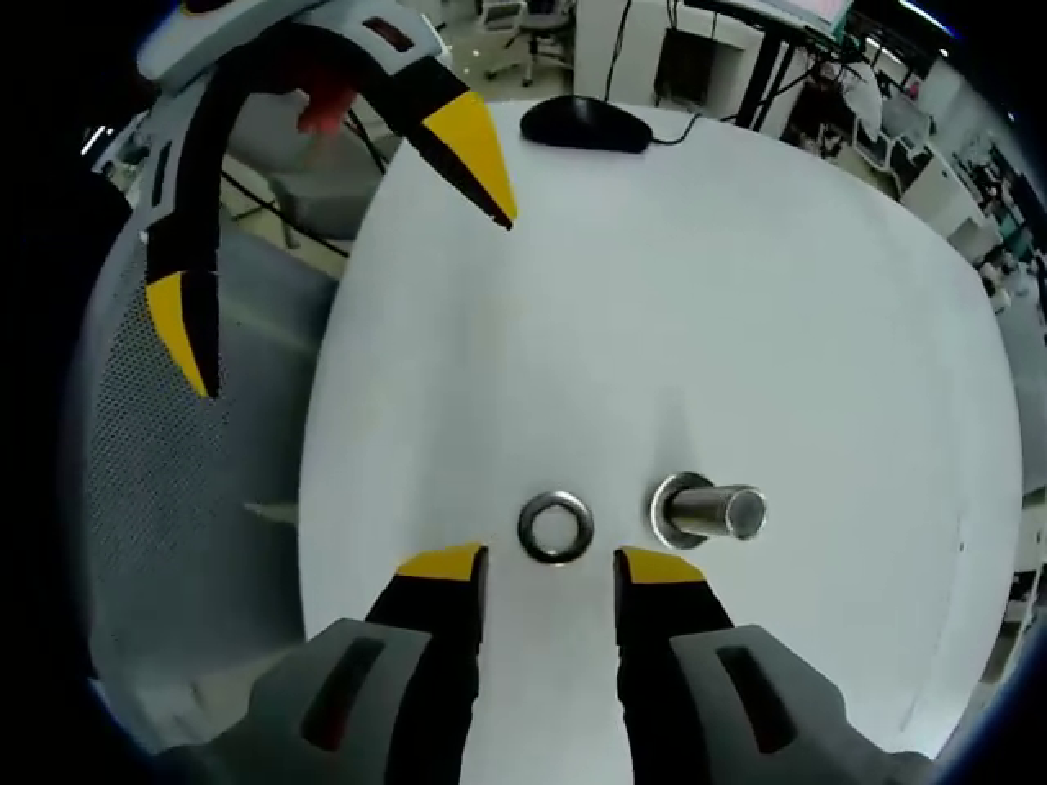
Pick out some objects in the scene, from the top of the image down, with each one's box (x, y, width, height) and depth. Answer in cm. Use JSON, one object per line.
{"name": "black computer mouse", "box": [520, 95, 133, 59], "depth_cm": 21.8}
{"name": "metal peg with base", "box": [648, 473, 119, 77], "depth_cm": 12.4}
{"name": "silver metal ring", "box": [648, 473, 65, 77], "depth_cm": 14.8}
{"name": "silver metal ring", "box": [517, 491, 77, 75], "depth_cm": 15.7}

